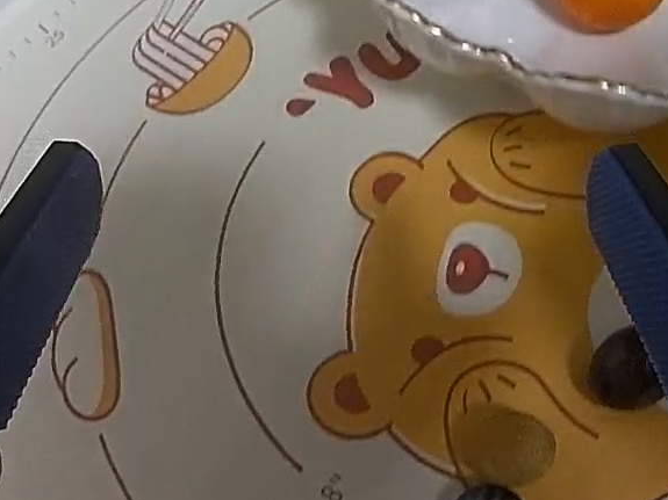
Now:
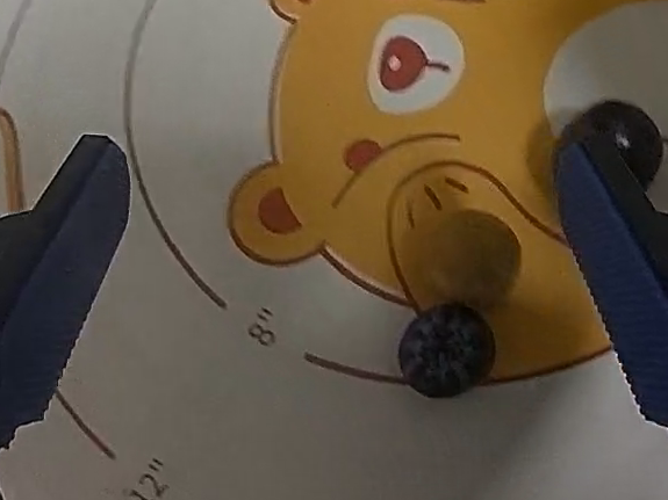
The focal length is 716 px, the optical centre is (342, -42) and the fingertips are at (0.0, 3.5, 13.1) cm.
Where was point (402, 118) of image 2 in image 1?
[463, 320]
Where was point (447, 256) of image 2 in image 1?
[493, 444]
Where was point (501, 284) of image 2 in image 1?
[536, 470]
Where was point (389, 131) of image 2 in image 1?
[452, 331]
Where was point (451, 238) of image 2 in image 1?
[497, 429]
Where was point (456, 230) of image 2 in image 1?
[503, 423]
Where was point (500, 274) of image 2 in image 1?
[536, 462]
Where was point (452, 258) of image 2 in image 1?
[497, 445]
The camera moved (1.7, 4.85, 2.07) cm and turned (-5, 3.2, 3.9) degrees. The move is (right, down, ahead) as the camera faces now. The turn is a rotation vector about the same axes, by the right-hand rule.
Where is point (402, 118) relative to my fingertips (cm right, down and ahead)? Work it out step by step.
Same point in image 1: (463, 320)
Lens distortion: too large to triangulate
Depth by eye ≈ 19.0 cm
Right of the camera = (x − centre x) × depth / focal length = (402 − 342) × 19.0 / 716 = 1.6 cm
Down from the camera = (y − centre y) × depth / focal length = (118 − (-42)) × 19.0 / 716 = 4.2 cm
From the fingertips = (right, down, depth) − fingertips = (1.6, 4.2, 19.0) − (0.0, 3.5, 13.1) = (1.6, 0.7, 5.9) cm
Would closing now pinch that exact spot? no
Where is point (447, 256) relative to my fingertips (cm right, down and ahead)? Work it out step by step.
Same point in image 1: (493, 444)
Lens distortion: too large to triangulate
Depth by eye ≈ 14.7 cm
Right of the camera ≈ 2.3 cm
Down from the camera ≈ 6.6 cm
From the fingertips = (right, down, depth) − fingertips = (2.3, 6.6, 14.7) − (0.0, 3.5, 13.1) = (2.3, 3.1, 1.6) cm
Would closing now pinch that exact spot? no
